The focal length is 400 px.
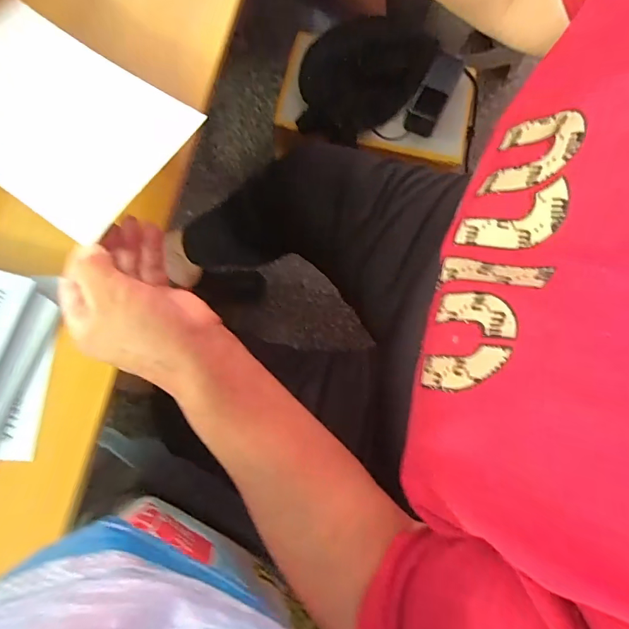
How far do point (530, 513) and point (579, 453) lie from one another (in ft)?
0.080

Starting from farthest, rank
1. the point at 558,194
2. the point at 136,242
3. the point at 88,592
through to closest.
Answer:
the point at 136,242 → the point at 558,194 → the point at 88,592

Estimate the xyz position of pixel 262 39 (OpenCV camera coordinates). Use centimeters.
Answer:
(-15.3, -80.1, 107.4)

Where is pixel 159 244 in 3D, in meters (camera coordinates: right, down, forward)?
(-0.107, -0.049, 0.266)

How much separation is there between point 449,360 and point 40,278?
0.270 m

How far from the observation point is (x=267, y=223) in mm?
490

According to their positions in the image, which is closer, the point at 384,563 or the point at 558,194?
the point at 558,194

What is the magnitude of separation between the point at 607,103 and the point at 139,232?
0.868 ft

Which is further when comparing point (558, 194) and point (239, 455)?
point (239, 455)

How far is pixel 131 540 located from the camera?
177mm

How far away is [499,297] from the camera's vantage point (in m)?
0.187

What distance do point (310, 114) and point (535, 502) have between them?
65.4cm

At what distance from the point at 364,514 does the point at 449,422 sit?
0.276 ft

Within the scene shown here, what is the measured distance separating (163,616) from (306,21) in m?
1.309

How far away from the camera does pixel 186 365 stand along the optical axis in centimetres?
21.6

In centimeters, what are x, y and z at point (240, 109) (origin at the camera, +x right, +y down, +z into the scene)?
(-17.7, -49.0, 89.5)

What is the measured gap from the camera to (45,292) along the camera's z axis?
0.269 metres

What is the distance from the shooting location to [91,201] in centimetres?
24.4

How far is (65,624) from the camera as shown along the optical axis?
12.1 centimetres

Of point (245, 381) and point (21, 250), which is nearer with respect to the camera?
point (245, 381)

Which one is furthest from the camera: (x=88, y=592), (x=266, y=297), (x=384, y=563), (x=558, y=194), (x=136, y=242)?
(x=266, y=297)

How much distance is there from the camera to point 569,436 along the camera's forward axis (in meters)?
0.140

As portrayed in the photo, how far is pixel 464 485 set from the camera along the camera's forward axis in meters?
0.169
